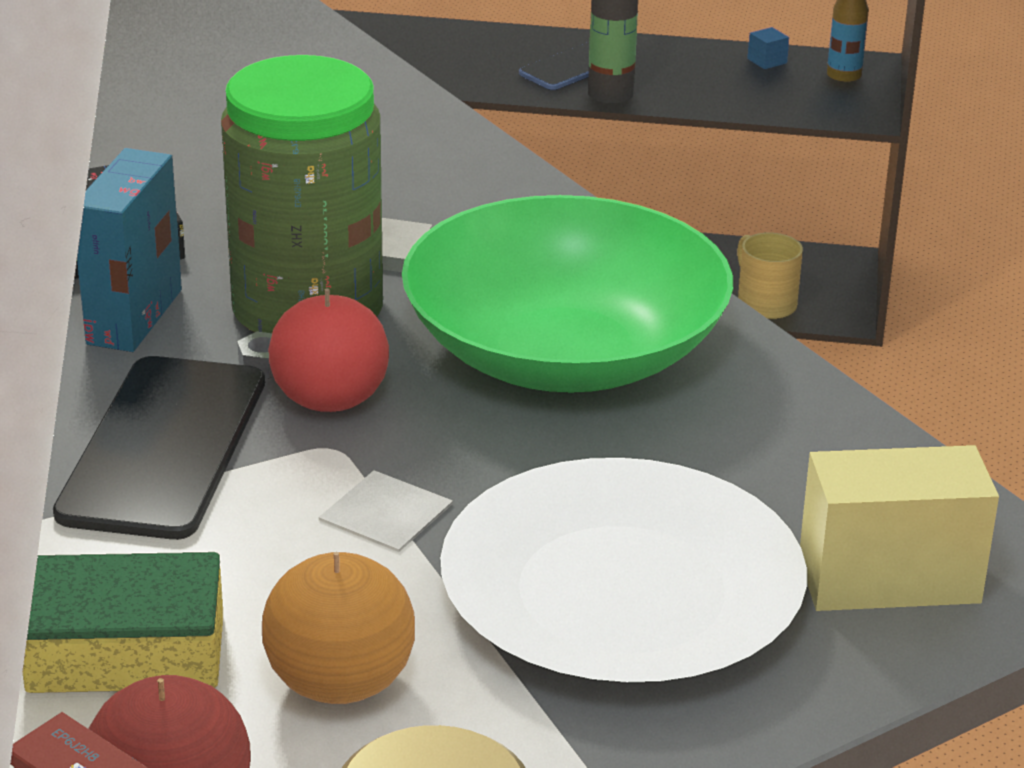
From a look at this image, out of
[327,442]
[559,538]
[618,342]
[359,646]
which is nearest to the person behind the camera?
[359,646]

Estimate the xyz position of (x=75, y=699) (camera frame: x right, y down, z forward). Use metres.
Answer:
(-0.202, 0.146, 1.064)

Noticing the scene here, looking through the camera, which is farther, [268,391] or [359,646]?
[268,391]

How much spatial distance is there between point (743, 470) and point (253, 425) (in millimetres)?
267

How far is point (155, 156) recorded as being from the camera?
132.2 centimetres

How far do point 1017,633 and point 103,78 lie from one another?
0.80m

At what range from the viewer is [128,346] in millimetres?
1314

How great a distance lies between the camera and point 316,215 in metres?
1.27

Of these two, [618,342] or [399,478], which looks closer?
[399,478]

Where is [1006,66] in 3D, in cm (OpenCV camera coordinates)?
(82.1, -52.7, 382.7)

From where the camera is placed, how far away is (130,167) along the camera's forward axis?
51.58 inches

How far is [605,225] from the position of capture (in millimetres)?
1377

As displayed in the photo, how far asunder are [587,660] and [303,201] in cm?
33.5

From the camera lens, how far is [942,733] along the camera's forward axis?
1086 millimetres

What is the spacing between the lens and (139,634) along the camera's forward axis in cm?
105.0

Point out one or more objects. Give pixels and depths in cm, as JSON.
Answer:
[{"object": "plate", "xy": [623, 569], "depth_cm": 114.7}, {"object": "tile", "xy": [385, 511], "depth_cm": 118.8}]

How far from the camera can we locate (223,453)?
1.22 meters

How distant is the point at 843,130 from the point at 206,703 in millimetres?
2080
